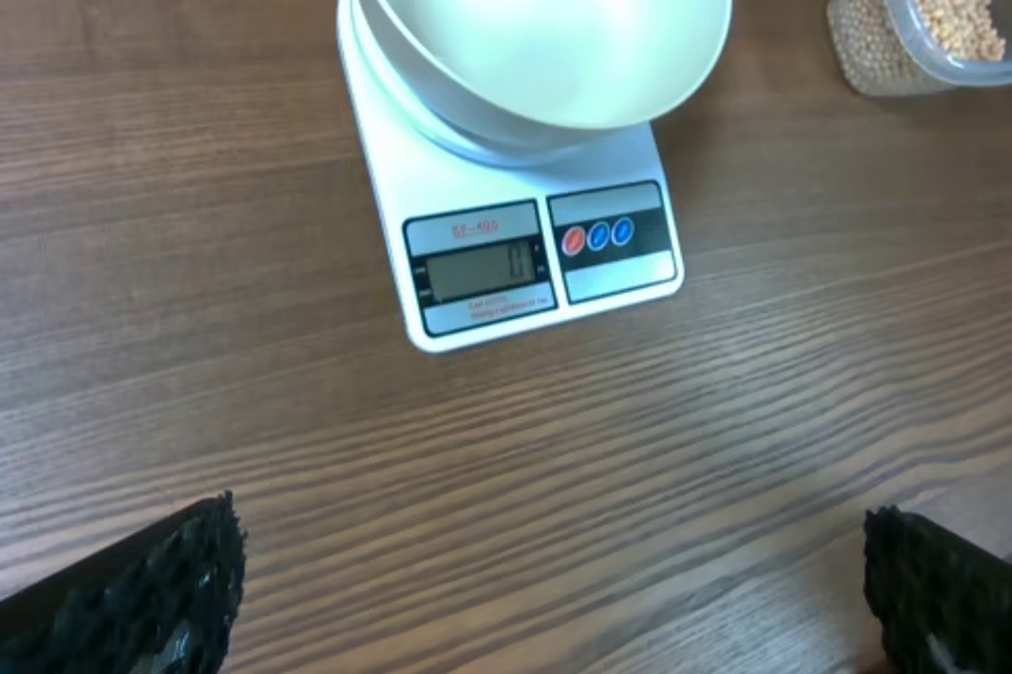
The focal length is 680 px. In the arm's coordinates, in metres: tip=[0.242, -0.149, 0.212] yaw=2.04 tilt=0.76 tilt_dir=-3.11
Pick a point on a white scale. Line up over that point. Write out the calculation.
White scale: at (533, 245)
Spot straight below the gripper: (380, 477)
Gap right in the picture ≈ 0.064 m
Gap up in the picture ≈ 0.110 m
Picture right, in the arm's axes = (cos(yaw), sin(yaw)) = (cos(2.04), sin(2.04)) = (-0.452, 0.892)
Picture up, in the arm's axes = (-sin(yaw), cos(yaw)) = (-0.892, -0.452)
Move = gap right × picture right + gap up × picture up = 0.064 × (-0.452, 0.892) + 0.110 × (-0.892, -0.452) = (-0.127, 0.007) m
New position = tip + move = (0.242, -0.149) + (-0.127, 0.007) = (0.115, -0.142) m
Distance to move = √((-0.127)² + 0.007²) = 0.127 m
Lined up to begin with (within 0.02 m)? 0.127 ≥ 0.02, so no
